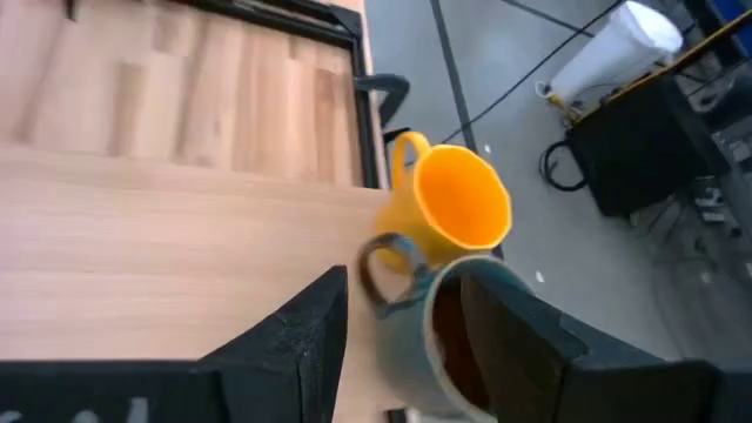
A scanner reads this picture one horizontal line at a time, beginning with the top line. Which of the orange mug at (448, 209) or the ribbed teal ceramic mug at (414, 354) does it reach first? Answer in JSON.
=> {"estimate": "the orange mug"}
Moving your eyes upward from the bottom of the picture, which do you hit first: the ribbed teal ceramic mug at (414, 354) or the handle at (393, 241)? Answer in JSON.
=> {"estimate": "the ribbed teal ceramic mug"}
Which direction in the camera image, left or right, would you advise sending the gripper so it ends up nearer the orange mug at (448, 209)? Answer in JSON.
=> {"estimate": "right"}
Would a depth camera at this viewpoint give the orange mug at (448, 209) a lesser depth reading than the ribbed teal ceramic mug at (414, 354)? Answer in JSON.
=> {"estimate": "no"}
